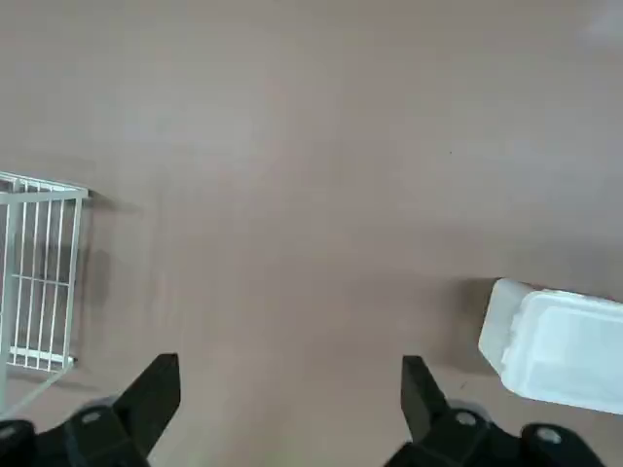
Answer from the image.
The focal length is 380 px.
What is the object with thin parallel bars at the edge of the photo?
It is a white rack or basket made of thin bars, only partly in view.
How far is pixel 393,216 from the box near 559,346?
Approximately 36.0 cm
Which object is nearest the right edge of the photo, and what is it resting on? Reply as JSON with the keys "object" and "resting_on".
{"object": "white plastic container", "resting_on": "plain beige-grey surface"}
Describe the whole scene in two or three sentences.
A plain, slightly shiny beige-grey surface fills most of the view. A white barred rack is partly visible on the left, and a white plastic container lies on the right. Two black gripper fingers reach in from the bottom edge.
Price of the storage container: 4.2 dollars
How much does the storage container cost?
4.2 dollars
